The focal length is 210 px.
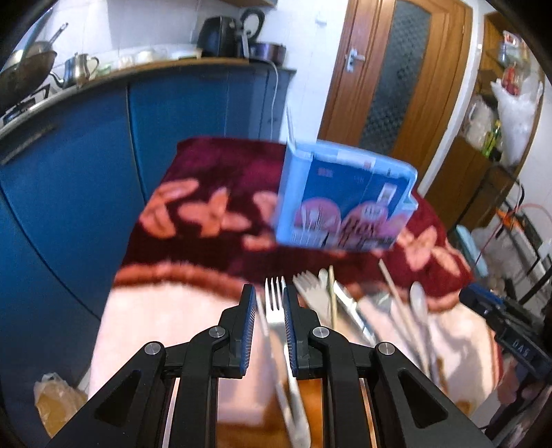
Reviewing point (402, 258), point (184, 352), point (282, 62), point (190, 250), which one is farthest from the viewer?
point (282, 62)

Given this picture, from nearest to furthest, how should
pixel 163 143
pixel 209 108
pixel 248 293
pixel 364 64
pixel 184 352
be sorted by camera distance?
1. pixel 184 352
2. pixel 248 293
3. pixel 163 143
4. pixel 209 108
5. pixel 364 64

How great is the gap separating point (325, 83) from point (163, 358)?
1.60 meters

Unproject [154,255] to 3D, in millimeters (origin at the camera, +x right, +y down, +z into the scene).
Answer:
(-137, 23, 223)

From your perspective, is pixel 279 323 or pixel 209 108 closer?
pixel 279 323

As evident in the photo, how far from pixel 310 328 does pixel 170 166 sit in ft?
1.24

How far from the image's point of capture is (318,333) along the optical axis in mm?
77

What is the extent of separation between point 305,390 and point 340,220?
18.2 cm

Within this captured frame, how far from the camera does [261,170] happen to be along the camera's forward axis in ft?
1.25

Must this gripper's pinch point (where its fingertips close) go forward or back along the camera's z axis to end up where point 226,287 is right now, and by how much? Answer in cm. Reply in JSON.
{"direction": "forward", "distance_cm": 7.8}

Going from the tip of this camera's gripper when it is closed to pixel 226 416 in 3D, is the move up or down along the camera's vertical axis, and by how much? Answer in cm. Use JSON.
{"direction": "down", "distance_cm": 11.2}

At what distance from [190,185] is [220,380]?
0.923 feet

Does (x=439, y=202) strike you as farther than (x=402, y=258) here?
Yes

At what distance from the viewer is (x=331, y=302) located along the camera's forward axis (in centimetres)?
20.6

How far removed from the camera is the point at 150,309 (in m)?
0.18

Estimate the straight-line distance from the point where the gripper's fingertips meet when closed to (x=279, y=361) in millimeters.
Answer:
85

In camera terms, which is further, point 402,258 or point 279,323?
point 402,258

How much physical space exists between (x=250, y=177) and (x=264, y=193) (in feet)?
0.17

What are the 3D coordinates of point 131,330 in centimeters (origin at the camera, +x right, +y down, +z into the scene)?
(-13.4, 9.1, 15.8)

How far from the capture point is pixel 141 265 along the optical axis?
0.687ft

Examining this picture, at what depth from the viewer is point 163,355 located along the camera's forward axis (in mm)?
62

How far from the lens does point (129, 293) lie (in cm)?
18.4

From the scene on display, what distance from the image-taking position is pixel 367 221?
0.24m

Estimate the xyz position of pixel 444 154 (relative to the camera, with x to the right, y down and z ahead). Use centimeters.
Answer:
(118.9, -56.0, 101.6)

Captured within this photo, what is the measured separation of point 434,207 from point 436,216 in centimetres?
96.0

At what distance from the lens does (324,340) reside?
0.07 meters

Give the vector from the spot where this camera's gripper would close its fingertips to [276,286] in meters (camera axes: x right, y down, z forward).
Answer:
(0.005, 0.018, 0.088)
